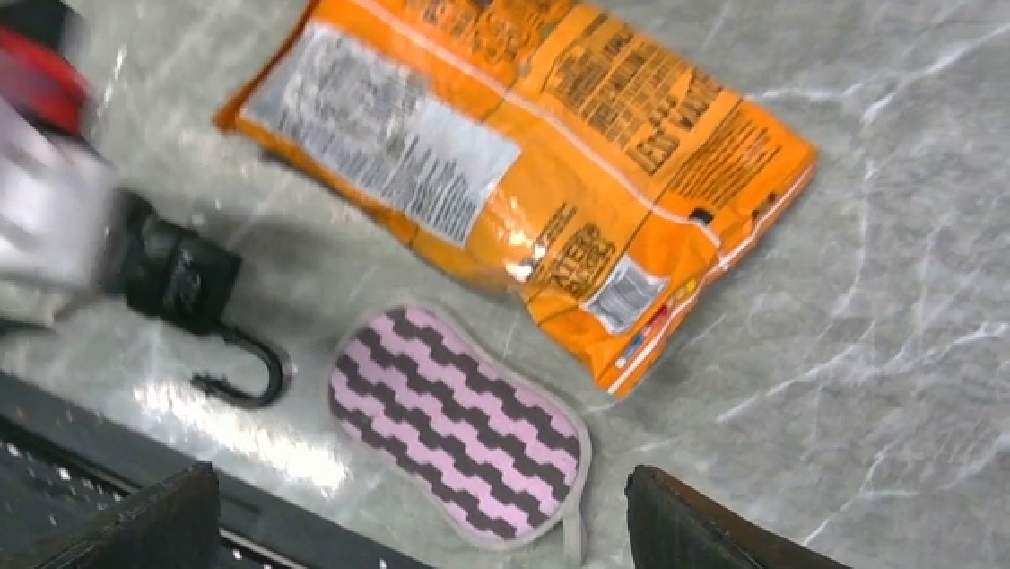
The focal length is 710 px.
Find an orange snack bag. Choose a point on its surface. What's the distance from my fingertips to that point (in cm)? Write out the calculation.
Where the fingertips would meet: pixel (423, 478), depth ≈ 14.9 cm
Orange snack bag: pixel (526, 139), depth ≈ 35.7 cm
Ahead = object depth - fingertip depth = 35.7 - 14.9 = 20.8 cm
Right of the fingertips ≈ 4.5 cm
Down from the fingertips ≈ -14.6 cm
Straight-line distance = √(ahead² + right² + down²) = √(20.8² + 4.5² + (-14.6)²) = 25.8 cm
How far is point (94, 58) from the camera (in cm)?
43.0
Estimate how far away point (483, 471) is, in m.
0.38
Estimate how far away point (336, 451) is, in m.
0.41
